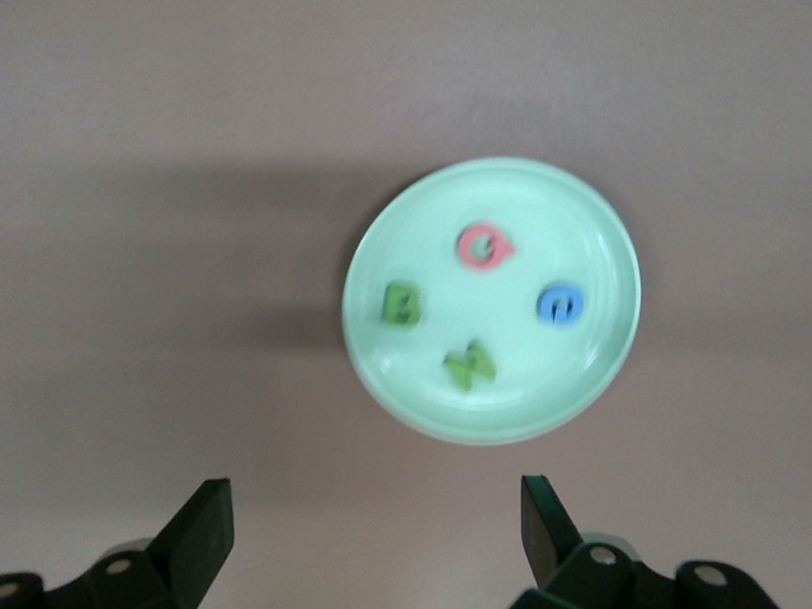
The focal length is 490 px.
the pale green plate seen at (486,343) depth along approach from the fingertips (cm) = 19.7
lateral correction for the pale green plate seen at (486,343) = right
